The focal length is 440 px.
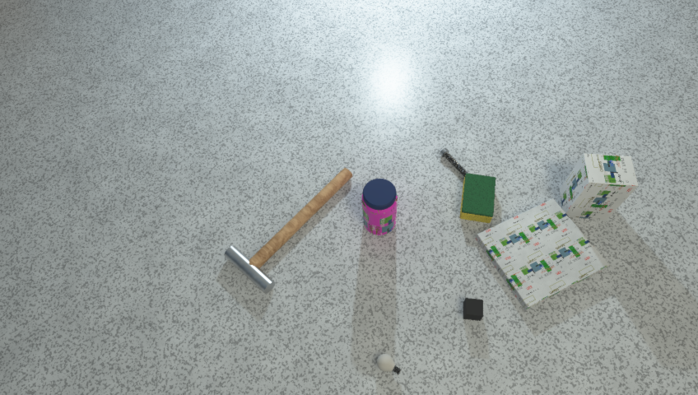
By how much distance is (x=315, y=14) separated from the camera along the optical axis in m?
1.187

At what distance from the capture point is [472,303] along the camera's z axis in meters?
0.732

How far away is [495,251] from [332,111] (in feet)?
1.556

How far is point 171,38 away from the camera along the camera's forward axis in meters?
1.174

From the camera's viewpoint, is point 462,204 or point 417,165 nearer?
point 462,204

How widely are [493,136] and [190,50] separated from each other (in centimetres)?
79.2

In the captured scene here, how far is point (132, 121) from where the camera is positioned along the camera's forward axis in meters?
1.029

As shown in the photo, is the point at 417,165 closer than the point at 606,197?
No

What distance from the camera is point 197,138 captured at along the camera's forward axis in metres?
0.989

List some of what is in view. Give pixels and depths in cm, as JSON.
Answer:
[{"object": "block", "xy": [472, 309], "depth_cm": 72.7}, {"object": "box", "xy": [540, 253], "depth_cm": 77.6}, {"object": "bolt", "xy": [453, 160], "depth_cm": 89.8}]

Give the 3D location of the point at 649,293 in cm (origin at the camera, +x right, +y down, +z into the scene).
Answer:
(51.4, 16.4, 74.9)

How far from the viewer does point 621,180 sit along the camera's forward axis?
2.387 ft

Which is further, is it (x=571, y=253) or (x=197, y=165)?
(x=197, y=165)

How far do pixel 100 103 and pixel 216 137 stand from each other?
0.332 meters

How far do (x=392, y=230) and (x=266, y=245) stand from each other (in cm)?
23.8

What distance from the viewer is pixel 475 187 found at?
84.2 cm

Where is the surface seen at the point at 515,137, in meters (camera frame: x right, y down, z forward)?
(0.355, -0.127, 0.935)

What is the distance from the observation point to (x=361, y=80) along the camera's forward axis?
3.445 feet
